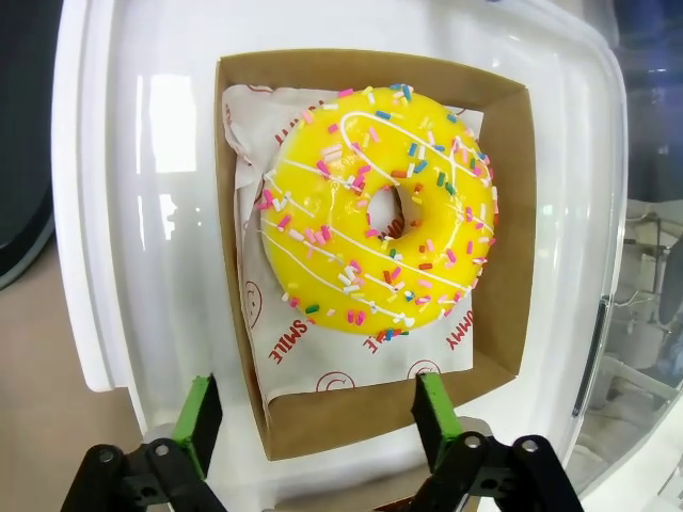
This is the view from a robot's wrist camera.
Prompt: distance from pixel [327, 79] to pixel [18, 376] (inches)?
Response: 7.1 in or so.

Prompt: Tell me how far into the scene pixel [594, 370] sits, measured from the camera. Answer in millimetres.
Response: The depth is 235 mm.

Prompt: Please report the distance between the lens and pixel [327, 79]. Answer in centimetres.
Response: The depth is 12.7 cm.

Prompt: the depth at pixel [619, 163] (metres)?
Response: Its depth is about 0.203 m.

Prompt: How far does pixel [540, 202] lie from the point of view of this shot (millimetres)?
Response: Roughly 203 mm from the viewpoint.

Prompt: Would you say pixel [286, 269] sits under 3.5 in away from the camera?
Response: No.

